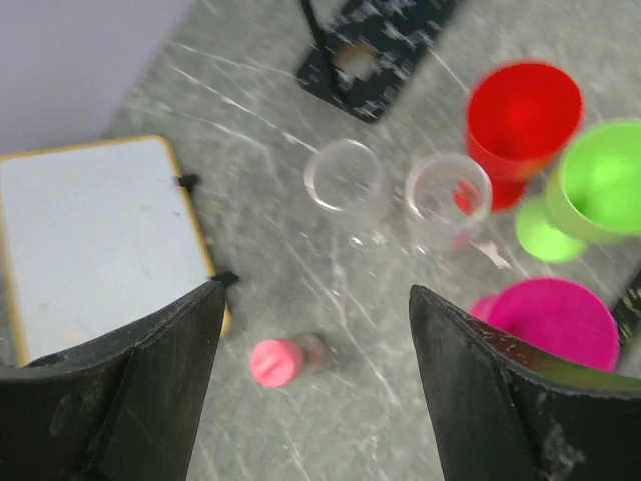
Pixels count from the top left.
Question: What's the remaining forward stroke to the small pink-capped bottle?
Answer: 2.4 inches

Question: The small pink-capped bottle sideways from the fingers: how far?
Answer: 1.5 inches to the left

